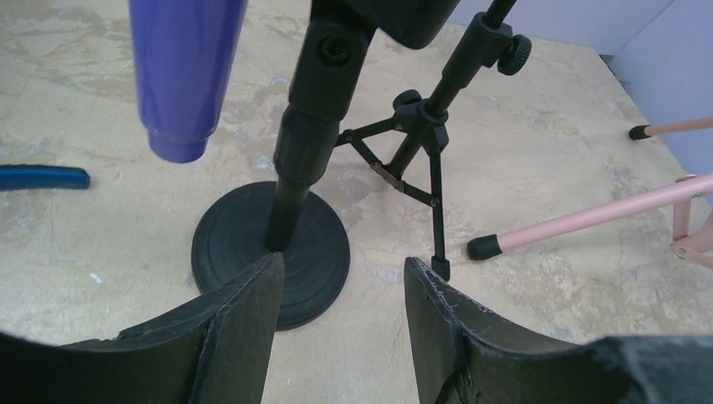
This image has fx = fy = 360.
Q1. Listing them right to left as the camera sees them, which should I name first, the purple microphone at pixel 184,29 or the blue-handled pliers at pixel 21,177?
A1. The purple microphone.

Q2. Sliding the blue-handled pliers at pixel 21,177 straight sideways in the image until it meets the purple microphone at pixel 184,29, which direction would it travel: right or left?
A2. Right.

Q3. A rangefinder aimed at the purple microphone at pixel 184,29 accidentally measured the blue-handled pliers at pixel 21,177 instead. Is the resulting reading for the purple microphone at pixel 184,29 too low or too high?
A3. Too high.

